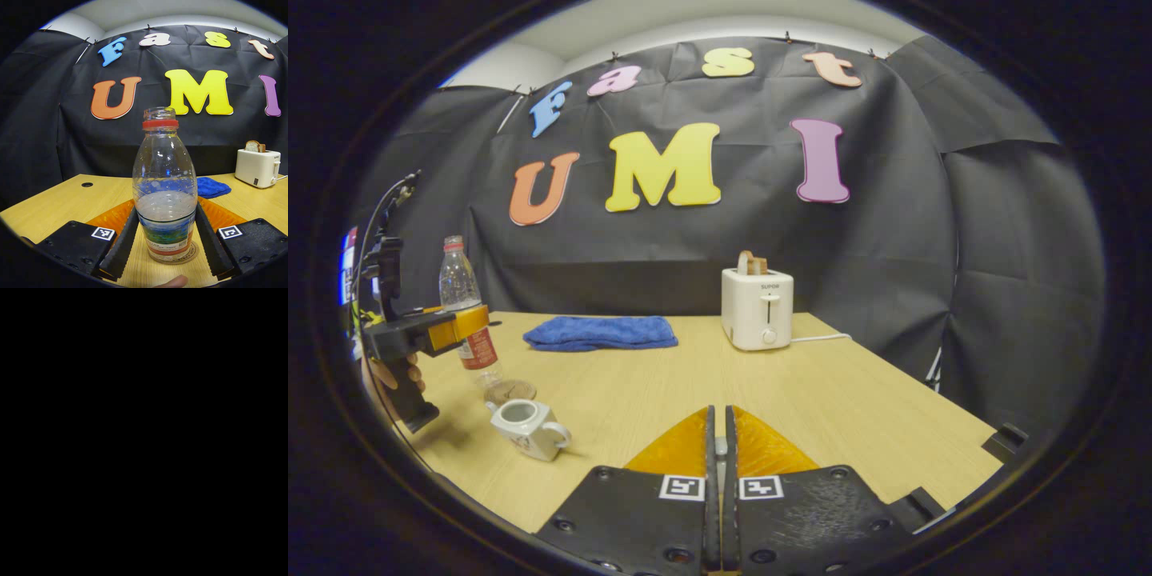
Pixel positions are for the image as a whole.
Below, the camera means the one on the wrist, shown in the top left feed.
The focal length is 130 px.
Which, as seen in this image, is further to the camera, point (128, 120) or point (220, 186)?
point (128, 120)

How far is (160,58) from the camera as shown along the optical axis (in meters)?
0.547

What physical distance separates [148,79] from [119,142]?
0.379 metres

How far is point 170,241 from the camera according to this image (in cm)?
8.3

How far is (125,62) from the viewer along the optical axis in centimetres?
61.8

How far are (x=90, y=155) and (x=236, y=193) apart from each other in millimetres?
664

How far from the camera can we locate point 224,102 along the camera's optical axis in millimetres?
467

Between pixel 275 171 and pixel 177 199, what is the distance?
461mm

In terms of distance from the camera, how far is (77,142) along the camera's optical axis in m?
0.647

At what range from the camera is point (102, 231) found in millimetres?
66

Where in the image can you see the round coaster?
[189,256]

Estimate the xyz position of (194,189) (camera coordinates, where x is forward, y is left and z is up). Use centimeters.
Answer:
(9.2, -4.0, -4.2)

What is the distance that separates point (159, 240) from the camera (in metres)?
0.085

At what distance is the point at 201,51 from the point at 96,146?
82.4 cm

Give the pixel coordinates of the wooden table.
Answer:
[65,204]

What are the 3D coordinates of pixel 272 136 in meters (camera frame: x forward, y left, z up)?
(0.420, -0.668, 0.049)

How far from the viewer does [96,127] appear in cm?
60.9

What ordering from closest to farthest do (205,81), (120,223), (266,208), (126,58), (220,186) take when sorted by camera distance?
1. (120,223)
2. (266,208)
3. (220,186)
4. (205,81)
5. (126,58)

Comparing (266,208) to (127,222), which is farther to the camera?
(266,208)
